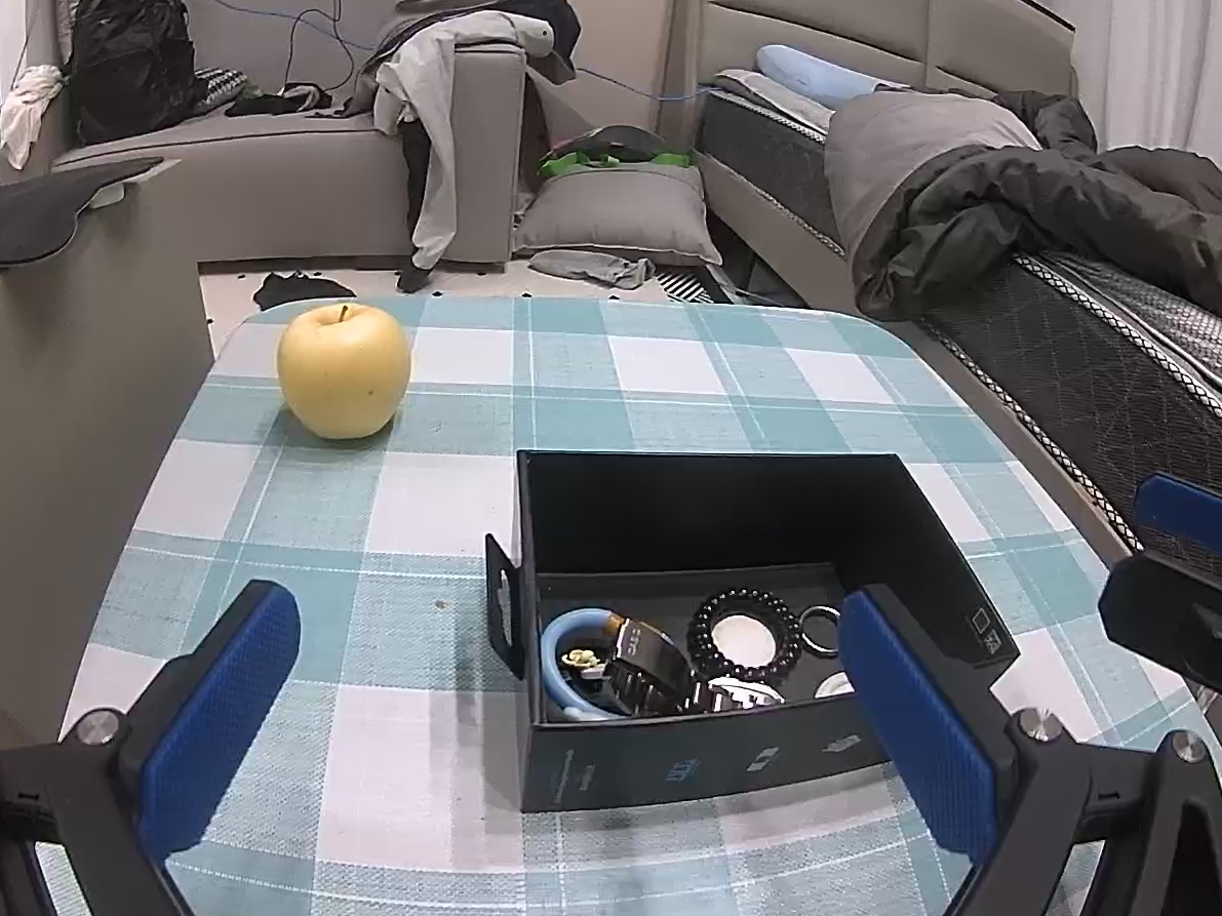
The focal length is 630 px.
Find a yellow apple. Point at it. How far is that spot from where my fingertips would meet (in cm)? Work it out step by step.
Where the fingertips would meet: pixel (563, 579), depth: about 13.1 cm
Yellow apple: pixel (346, 357), depth: about 30.8 cm
Ahead = object depth - fingertip depth = 30.8 - 13.1 = 17.7 cm
Right of the fingertips: about -11.1 cm
Down from the fingertips: about -6.4 cm
Straight-line distance = sqrt(ahead^2 + right^2 + down^2) = sqrt(17.7^2 + (-11.1)^2 + (-6.4)^2) = 21.9 cm
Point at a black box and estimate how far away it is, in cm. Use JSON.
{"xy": [642, 538], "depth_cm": 27.4}
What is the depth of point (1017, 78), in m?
1.700
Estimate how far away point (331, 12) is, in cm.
139.0
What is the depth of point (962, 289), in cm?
72.1
